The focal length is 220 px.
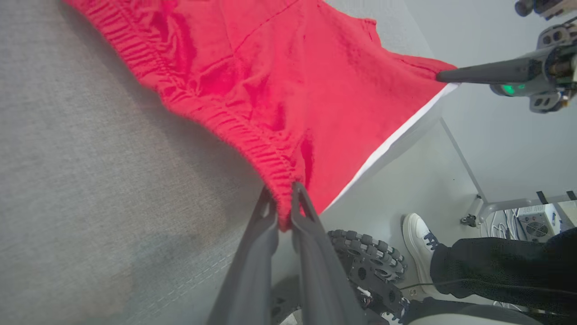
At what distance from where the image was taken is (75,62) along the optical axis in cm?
11.8

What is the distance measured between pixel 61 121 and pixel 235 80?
9.9 centimetres

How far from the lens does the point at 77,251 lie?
0.341ft

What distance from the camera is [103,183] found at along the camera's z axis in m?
0.115

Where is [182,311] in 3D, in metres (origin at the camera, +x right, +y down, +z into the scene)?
(-0.061, 0.089, 0.125)

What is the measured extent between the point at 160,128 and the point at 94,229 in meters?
0.063

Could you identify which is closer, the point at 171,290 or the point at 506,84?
the point at 171,290

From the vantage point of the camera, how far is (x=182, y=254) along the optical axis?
5.13 inches

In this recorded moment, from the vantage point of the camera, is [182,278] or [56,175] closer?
[56,175]

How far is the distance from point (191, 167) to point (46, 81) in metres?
0.086

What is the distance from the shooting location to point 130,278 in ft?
0.376

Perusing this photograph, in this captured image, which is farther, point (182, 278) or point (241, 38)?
point (241, 38)

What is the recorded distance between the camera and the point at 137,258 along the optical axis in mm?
118

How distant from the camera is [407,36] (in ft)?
1.285

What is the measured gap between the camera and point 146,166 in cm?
12.7

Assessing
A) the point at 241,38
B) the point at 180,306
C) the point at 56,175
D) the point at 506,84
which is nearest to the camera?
the point at 56,175

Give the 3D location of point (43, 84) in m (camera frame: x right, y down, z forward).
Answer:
(-0.127, -0.038, 0.108)

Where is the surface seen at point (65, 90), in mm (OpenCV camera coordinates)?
(-119, -35, 113)

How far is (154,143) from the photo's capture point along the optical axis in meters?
0.132

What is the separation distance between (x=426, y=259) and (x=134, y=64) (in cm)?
82.5

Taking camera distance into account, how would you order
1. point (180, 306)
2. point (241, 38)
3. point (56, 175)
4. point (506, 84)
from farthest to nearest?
1. point (506, 84)
2. point (241, 38)
3. point (180, 306)
4. point (56, 175)

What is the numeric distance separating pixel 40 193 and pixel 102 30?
91mm
